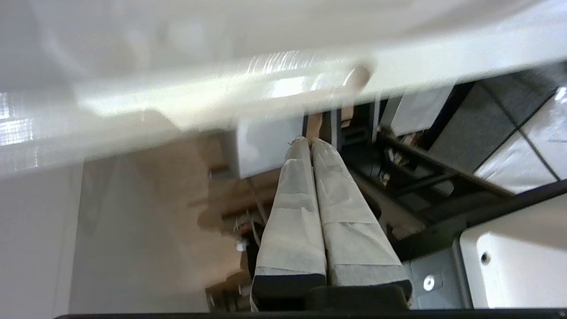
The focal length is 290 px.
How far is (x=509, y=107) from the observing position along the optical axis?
887mm

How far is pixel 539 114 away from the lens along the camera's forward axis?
2.671 ft

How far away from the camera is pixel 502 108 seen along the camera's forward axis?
0.910 metres

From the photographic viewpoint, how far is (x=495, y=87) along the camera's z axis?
92.8 centimetres

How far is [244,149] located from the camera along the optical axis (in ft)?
2.134

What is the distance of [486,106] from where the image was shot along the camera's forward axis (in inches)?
37.72

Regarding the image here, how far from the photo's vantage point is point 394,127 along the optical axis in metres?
0.726

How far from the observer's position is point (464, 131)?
1034 mm
